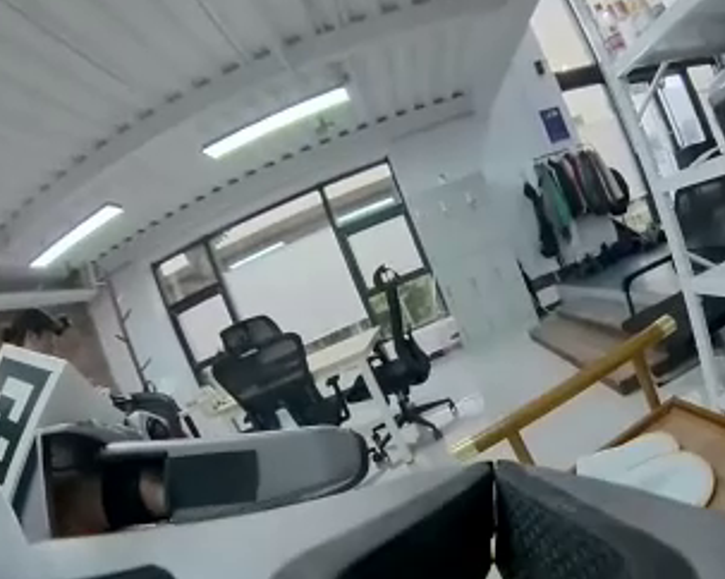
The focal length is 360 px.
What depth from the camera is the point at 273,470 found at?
13.2cm

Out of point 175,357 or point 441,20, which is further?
point 175,357

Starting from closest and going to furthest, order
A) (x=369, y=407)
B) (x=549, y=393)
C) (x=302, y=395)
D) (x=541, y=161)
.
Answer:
(x=549, y=393) < (x=302, y=395) < (x=369, y=407) < (x=541, y=161)

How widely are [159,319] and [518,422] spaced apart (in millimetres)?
5435

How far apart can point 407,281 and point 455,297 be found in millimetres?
829

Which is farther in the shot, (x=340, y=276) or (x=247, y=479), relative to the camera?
(x=340, y=276)

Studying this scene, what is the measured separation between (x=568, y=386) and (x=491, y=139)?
4.213 m

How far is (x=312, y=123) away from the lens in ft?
12.299

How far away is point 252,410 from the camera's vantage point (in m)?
2.054

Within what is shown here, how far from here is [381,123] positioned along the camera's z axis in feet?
13.841

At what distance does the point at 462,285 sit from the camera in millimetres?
3782

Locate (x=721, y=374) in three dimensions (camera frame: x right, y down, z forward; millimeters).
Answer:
(1712, 446, 1163)

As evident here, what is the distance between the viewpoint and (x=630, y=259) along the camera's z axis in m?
3.199

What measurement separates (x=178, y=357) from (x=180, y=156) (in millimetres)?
2711

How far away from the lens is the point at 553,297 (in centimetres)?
382.6

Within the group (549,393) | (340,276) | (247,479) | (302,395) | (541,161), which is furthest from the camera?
(340,276)

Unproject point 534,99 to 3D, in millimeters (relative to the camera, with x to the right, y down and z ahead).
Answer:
(2003, -2451, 3862)

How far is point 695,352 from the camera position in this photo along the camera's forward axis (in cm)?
136.5

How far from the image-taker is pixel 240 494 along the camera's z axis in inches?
5.00

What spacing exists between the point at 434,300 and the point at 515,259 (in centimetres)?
118.3

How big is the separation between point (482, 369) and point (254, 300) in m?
3.071

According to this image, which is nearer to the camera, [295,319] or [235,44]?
[235,44]

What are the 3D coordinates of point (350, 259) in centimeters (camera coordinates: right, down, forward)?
(-15.3, -36.6, 460.1)
